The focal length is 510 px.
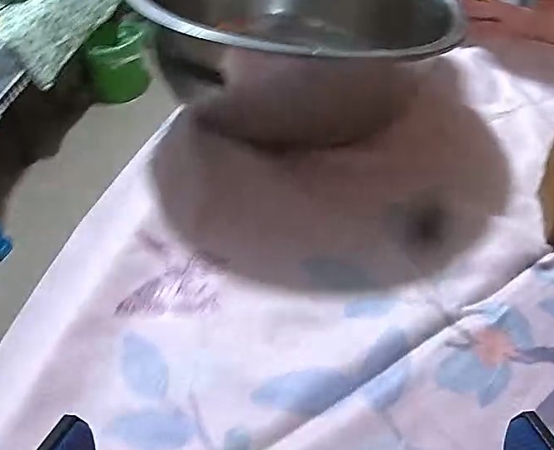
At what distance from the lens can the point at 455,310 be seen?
0.966ft

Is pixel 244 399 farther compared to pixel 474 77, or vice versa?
pixel 474 77

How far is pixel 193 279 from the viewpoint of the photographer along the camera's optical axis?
12.30 inches

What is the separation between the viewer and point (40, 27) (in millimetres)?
1362

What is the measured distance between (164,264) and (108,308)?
47 millimetres

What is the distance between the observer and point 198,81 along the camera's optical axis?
1.132ft

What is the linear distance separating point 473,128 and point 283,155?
0.177 metres

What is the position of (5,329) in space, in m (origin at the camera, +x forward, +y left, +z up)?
(1.175, 0.711, -0.255)

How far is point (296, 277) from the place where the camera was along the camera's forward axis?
31.3 cm

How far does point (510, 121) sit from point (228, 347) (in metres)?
0.343

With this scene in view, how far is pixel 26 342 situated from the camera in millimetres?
276

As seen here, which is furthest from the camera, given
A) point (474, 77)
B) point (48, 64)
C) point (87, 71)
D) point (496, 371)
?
point (87, 71)

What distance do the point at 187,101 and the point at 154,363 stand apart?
0.657 feet

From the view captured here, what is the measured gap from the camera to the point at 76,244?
334 millimetres

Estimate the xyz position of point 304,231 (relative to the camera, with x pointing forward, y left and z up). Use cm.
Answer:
(34.0, -1.8, -0.4)

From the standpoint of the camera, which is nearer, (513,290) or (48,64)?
(513,290)

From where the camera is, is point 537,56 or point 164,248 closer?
point 164,248

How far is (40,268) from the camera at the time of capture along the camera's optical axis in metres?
1.312

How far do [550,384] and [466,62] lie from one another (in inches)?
14.94

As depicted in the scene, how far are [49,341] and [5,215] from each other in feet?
4.557

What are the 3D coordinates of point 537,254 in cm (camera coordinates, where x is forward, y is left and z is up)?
(32.5, -18.3, -1.7)

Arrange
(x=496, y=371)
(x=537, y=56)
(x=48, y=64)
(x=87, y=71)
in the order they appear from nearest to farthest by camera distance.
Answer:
1. (x=496, y=371)
2. (x=537, y=56)
3. (x=48, y=64)
4. (x=87, y=71)

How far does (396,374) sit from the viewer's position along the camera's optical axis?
265 millimetres
